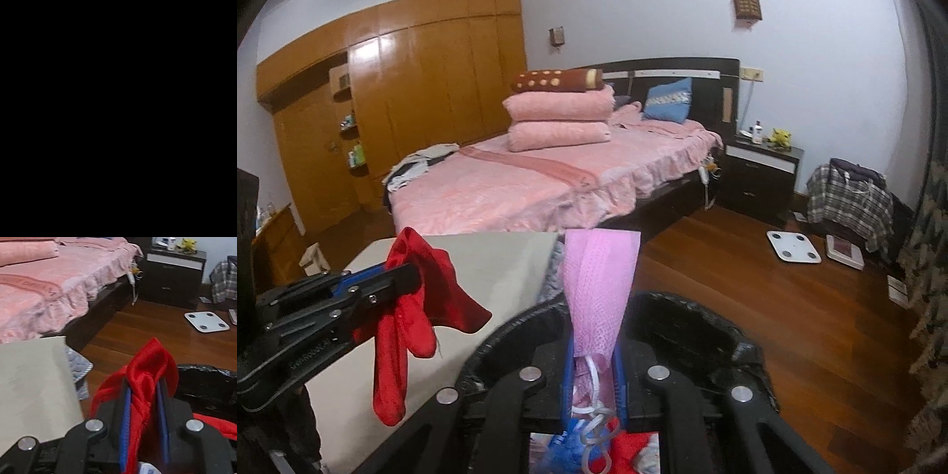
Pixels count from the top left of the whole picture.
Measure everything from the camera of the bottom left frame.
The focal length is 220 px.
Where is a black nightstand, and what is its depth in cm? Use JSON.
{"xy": [174, 276], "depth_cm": 174.3}
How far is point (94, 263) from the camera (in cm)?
130.7
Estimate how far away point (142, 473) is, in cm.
29.6
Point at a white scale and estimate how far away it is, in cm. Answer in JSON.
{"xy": [208, 321], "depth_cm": 167.4}
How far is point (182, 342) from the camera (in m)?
1.42
